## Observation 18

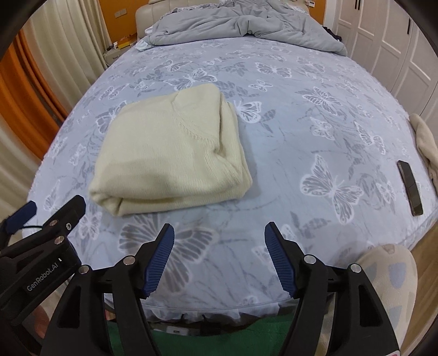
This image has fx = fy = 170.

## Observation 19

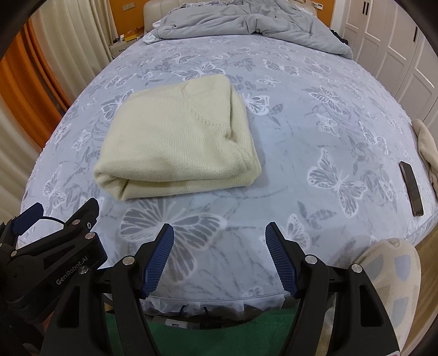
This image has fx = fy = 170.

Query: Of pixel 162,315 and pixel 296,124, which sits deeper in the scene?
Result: pixel 296,124
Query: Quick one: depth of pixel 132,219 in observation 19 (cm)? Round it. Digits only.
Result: 23
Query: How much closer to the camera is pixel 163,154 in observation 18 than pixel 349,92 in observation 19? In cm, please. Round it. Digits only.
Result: 20
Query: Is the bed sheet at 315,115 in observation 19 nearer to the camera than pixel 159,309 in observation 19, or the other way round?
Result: pixel 159,309 in observation 19
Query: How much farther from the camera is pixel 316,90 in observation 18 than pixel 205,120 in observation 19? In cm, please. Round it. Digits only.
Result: 17
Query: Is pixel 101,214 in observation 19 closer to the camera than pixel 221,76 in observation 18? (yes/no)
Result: Yes
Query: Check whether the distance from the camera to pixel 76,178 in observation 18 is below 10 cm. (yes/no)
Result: No
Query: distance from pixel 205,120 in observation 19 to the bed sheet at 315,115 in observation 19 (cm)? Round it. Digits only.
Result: 27
